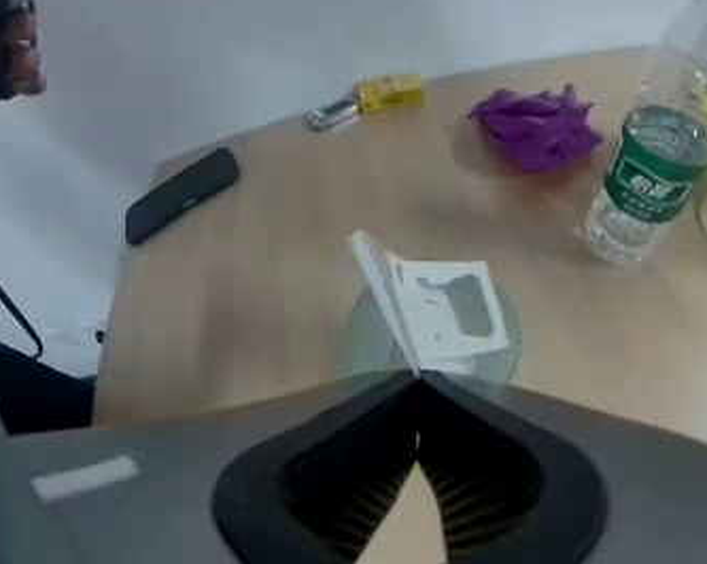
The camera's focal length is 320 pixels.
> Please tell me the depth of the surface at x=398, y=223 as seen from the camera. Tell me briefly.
The camera is 29.9 cm from the surface at x=398, y=223.
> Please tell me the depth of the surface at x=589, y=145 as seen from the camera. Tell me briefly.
The camera is 24.7 cm from the surface at x=589, y=145.
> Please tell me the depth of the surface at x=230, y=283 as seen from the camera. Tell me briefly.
The camera is 32.2 cm from the surface at x=230, y=283.
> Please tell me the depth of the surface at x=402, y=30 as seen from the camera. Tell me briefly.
The camera is 35.4 cm from the surface at x=402, y=30.
